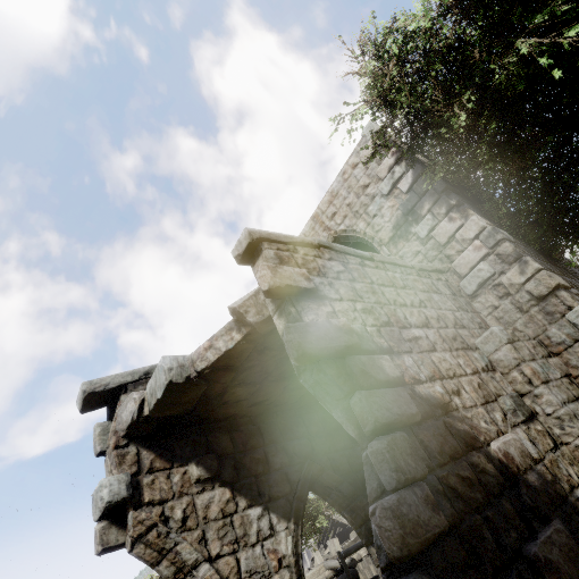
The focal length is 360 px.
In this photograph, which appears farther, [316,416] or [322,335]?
[316,416]

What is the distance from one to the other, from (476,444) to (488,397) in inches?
42.8

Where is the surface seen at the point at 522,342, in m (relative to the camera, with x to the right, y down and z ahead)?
(3.81, 0.85, 5.73)

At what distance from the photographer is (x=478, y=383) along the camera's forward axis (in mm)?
4839

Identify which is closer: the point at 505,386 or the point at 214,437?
the point at 505,386

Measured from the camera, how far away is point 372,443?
308 cm

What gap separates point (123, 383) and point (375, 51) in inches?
314

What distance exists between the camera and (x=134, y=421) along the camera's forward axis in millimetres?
5175

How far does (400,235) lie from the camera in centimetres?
863

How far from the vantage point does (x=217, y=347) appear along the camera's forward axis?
4836 mm

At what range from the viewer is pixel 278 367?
221 inches

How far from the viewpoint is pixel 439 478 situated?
3.21 m

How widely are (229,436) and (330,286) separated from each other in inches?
127

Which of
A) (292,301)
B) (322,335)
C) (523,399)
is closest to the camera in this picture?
(322,335)

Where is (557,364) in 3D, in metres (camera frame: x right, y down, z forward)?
(4.37, 1.22, 5.70)

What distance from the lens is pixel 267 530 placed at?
5.38 meters

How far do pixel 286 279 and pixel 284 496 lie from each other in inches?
150

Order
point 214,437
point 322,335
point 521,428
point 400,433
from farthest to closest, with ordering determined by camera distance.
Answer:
point 214,437
point 521,428
point 322,335
point 400,433

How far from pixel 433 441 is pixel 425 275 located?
3985 mm

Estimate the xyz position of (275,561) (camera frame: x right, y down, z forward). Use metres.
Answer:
(-0.18, 3.73, 5.15)

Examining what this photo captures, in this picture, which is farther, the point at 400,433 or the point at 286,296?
the point at 286,296

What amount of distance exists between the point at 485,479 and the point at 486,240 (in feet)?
15.9

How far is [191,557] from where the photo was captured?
468cm
